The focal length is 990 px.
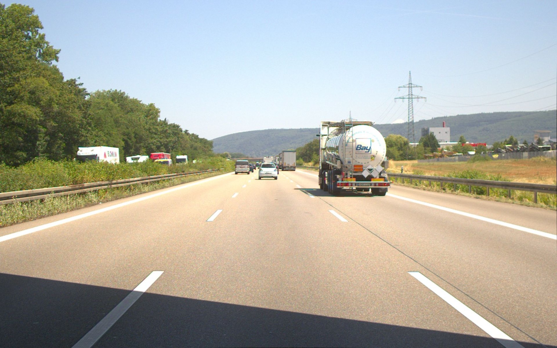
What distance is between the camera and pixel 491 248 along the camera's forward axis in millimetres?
17493

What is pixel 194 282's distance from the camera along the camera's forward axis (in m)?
12.4

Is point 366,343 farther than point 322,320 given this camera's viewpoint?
No

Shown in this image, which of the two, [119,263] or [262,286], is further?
[119,263]

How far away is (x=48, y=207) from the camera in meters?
26.7

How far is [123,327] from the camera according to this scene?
9070 mm

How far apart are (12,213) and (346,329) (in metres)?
15.7

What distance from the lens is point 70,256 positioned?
15596mm

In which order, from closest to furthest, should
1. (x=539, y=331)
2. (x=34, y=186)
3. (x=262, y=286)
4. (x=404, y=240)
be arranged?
(x=539, y=331) → (x=262, y=286) → (x=404, y=240) → (x=34, y=186)

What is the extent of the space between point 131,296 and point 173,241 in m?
7.65

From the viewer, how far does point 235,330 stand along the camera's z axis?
897cm

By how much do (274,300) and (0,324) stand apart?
9.87ft

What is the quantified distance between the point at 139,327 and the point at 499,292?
459cm

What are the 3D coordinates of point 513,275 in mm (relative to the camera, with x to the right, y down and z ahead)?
(3198, 1413, 13453)

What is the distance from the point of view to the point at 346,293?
461 inches

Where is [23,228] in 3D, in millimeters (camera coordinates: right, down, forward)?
(-5495, 1256, 21587)

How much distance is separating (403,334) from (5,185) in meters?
19.9

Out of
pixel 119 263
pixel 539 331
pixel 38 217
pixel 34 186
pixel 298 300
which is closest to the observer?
pixel 539 331

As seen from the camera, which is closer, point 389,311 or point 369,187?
point 389,311

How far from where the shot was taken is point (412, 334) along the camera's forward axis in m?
8.79

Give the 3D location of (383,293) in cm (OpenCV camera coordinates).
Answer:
(124, 141, 1144)

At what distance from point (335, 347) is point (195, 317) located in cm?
198

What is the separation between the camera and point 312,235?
19.9m
